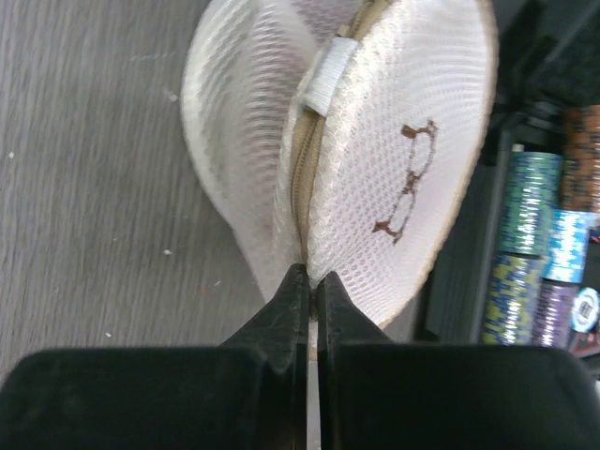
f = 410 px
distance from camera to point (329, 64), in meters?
0.119 meters or so.
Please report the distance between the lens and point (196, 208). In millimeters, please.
That's 217 millimeters.
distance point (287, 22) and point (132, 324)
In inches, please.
Approximately 6.5 inches.
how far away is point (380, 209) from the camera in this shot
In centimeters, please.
I'd say 14.8 centimeters.
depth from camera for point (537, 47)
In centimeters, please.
Somewhere near 23.3 centimeters.
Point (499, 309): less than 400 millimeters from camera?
yes
